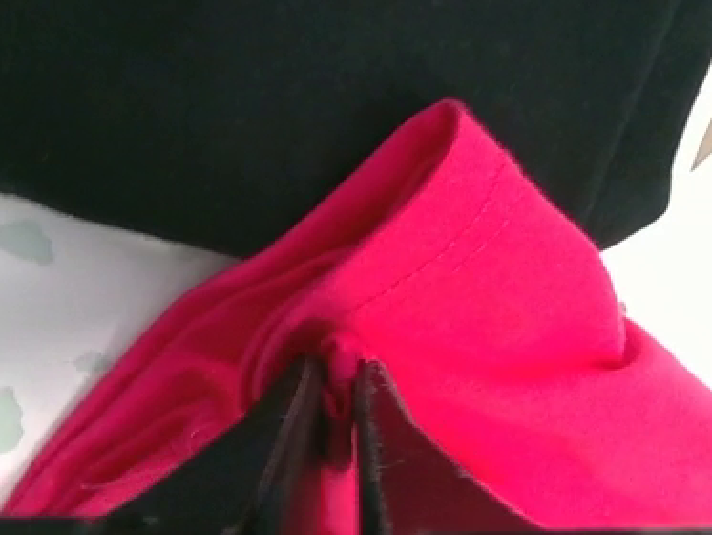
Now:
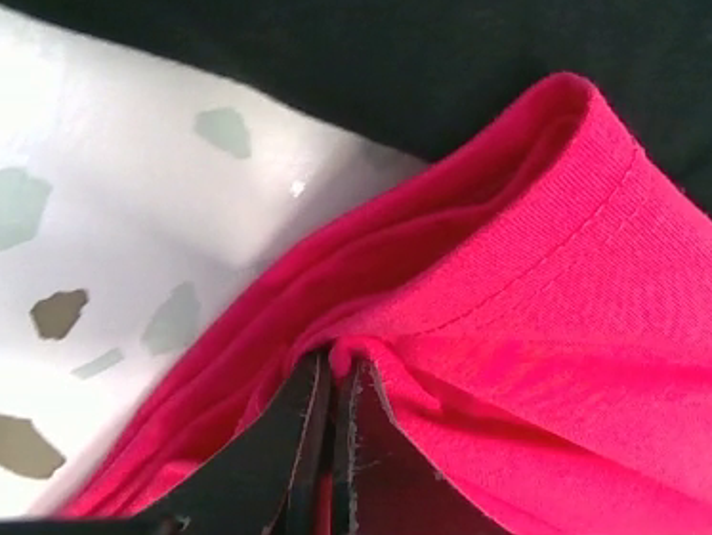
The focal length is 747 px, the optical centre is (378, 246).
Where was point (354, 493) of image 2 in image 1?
on the gripper
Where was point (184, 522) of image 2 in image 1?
on the gripper
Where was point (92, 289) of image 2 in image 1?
out of view
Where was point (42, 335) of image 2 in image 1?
out of view
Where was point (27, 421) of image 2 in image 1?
out of view
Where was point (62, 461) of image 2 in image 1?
out of view
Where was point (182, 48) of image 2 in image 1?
out of view
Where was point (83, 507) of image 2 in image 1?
out of view
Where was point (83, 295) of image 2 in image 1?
out of view
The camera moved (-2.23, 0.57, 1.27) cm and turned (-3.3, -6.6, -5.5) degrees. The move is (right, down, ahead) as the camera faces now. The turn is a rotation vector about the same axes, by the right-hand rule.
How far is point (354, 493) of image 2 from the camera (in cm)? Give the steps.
Same point in image 1: it moves with the camera, so can't triangulate
Depth ≈ 8.1 cm
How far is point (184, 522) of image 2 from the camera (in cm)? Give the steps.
Same point in image 1: it moves with the camera, so can't triangulate
Depth ≈ 7.2 cm
